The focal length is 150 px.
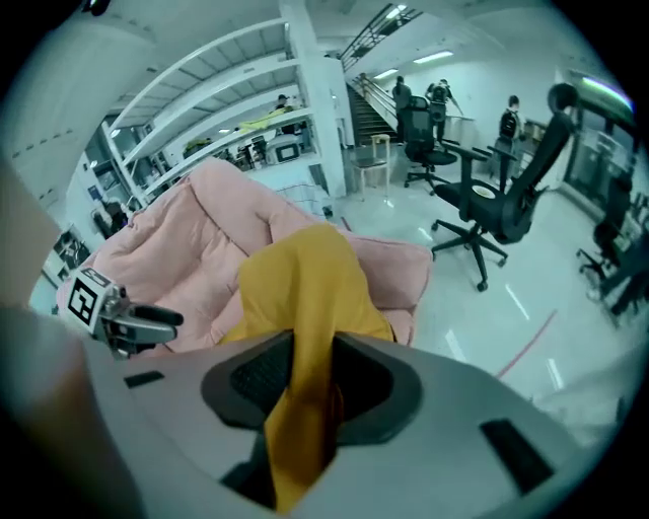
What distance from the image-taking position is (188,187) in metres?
0.352

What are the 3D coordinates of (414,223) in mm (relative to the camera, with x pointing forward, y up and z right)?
(1221, 314, 874)

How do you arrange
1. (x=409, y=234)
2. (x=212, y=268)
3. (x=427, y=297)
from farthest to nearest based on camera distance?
(x=409, y=234)
(x=427, y=297)
(x=212, y=268)

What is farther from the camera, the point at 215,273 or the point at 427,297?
the point at 427,297

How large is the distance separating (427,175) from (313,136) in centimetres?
146.6

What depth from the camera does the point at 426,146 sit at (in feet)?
4.315

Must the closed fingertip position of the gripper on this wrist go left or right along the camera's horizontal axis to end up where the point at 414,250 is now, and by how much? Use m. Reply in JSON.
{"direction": "right", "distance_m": 0.202}

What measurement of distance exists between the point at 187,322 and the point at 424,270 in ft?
1.886

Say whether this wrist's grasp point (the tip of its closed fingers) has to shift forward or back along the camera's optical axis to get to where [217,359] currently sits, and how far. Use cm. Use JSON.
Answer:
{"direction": "back", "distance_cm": 4.7}

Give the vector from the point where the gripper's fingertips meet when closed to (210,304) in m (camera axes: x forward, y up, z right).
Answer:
(0.255, -0.074, -0.286)

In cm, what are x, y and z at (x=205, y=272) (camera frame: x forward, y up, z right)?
(37.4, -3.9, -31.4)

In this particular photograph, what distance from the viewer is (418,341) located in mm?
628

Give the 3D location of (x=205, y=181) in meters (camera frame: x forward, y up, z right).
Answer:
(0.365, 0.227, -0.330)

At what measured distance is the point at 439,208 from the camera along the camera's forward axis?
4.217 feet

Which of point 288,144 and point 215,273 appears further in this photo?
point 288,144

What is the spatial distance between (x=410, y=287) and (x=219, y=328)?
48.5 cm

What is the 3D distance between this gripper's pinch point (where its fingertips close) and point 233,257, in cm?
38.9

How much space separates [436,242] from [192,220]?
1.444 m

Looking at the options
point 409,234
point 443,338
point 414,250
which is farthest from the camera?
point 409,234

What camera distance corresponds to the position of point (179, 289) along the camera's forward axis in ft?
1.059

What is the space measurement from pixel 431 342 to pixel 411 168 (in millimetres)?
2278

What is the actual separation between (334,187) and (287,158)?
0.635 meters

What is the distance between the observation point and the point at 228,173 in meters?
0.375

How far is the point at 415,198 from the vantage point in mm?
1489

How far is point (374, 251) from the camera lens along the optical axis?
0.305m

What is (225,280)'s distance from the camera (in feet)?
1.293

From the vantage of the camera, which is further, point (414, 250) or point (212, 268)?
point (212, 268)
